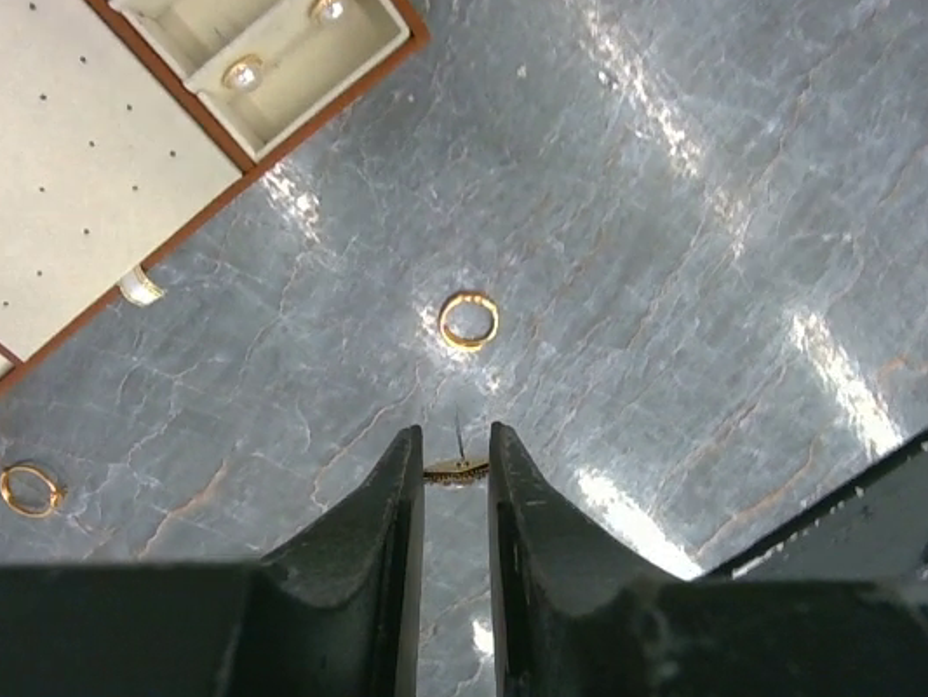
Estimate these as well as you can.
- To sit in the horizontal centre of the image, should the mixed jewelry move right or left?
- right
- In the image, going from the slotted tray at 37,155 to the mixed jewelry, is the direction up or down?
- down
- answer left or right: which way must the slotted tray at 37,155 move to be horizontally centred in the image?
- right
